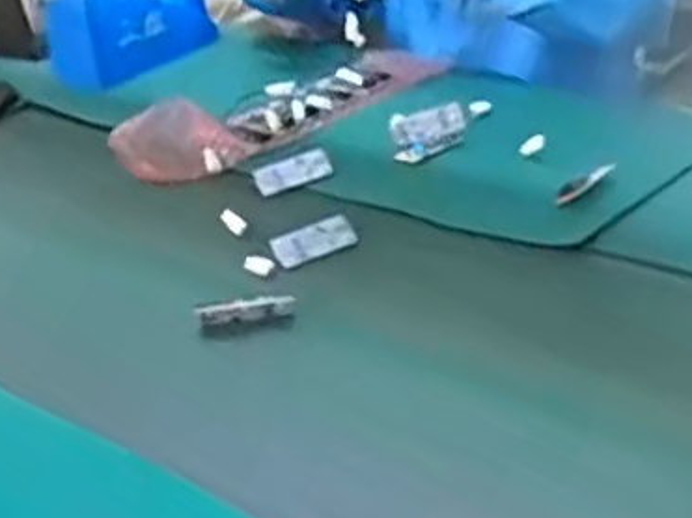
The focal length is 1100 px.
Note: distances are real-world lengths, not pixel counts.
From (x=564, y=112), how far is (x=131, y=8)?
512 millimetres

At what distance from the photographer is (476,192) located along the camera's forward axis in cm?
92.7

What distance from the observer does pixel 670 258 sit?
0.94 metres

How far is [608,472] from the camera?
0.99 meters

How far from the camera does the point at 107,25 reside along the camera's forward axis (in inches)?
47.41

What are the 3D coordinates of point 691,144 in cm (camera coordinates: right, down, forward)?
(29.8, -9.9, 94.4)

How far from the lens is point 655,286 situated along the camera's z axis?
3.141 feet

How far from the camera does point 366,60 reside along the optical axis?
3.884 ft

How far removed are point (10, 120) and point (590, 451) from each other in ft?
2.22

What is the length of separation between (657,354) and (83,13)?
701 millimetres

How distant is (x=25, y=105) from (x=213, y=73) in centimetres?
22.4

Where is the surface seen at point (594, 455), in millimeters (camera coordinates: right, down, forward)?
(224, 178, 988)

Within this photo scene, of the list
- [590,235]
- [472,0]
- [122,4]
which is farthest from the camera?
[122,4]

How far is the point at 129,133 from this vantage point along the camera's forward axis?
3.249 feet

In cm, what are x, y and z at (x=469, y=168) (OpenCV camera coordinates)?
(10.6, -7.8, 94.3)

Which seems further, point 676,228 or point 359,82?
point 359,82

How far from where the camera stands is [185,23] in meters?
1.28

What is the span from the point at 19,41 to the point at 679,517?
3.043ft

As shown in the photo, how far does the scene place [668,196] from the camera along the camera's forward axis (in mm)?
932

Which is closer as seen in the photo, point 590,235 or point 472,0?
point 590,235

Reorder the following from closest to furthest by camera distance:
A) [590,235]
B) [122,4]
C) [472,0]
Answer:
[590,235] < [472,0] < [122,4]

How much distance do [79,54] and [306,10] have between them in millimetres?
321

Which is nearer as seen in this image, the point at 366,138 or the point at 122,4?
the point at 366,138
